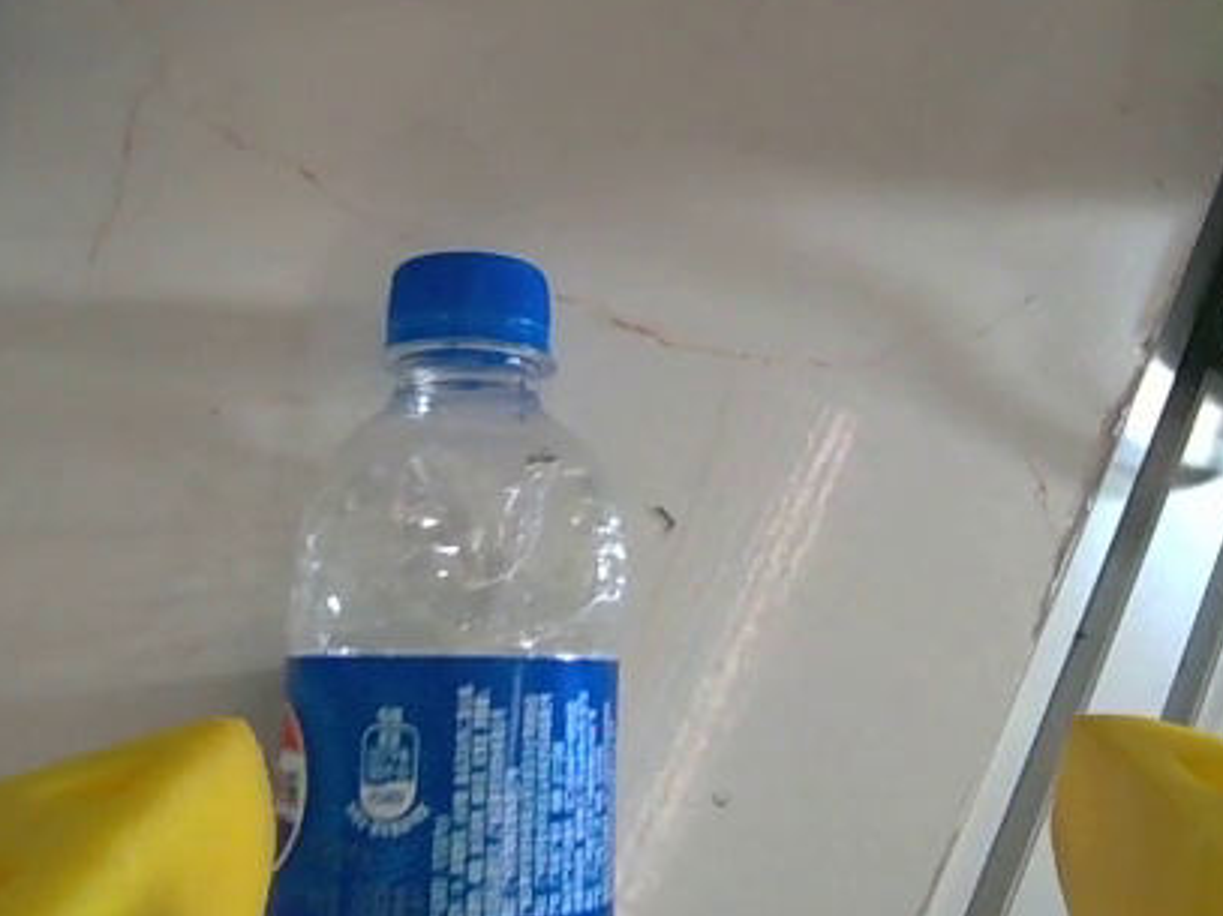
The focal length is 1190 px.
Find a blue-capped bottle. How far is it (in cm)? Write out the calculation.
Pixel: (452, 656)
Endpoints: (288, 655), (616, 664)
Apparent span = √((616 − 288)² + (664 − 655)²) = 328 px
True span ≈ 5.2 cm
Depth = focal length × true span ÷ apparent span = 1190 × 5.2 ÷ 328 = 18.9 cm
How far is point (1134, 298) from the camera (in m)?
0.30
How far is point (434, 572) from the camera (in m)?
0.18
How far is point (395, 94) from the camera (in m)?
0.25
